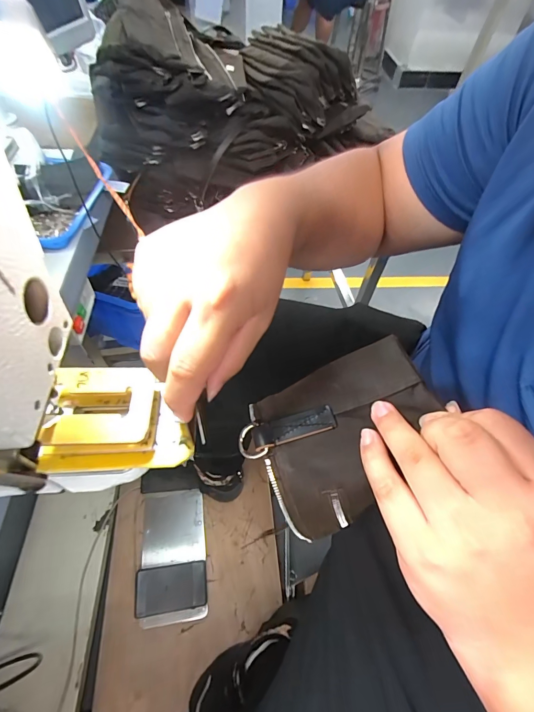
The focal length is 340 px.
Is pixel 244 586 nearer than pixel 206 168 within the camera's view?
No

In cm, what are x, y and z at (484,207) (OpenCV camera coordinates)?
(16.5, -11.2, 25.6)

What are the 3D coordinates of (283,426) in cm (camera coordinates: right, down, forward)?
(1.1, 4.6, 22.3)

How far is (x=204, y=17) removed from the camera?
5.487 feet

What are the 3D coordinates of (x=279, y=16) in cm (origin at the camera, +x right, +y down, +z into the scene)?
(7.0, -185.8, 185.8)

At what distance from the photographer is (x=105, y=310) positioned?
2.577 feet

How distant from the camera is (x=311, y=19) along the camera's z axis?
6.708 feet

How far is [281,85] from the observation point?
0.60 metres

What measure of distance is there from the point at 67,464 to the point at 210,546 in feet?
2.43

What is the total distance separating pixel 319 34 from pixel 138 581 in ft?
9.66

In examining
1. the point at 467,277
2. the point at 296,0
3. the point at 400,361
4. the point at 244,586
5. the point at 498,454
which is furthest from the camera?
the point at 296,0

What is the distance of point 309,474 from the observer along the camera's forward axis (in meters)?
0.21

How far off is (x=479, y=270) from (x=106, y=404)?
0.29 metres

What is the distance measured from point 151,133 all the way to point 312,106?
0.967 feet

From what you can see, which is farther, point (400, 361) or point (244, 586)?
point (244, 586)

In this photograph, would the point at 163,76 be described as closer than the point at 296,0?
Yes

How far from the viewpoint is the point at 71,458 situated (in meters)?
0.21

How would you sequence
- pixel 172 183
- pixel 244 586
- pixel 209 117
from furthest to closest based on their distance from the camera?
1. pixel 244 586
2. pixel 172 183
3. pixel 209 117

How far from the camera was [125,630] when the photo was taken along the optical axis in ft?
2.39

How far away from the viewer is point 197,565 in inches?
30.77

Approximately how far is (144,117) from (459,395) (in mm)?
650

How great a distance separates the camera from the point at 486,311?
0.849ft

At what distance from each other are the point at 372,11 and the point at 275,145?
228.6 centimetres
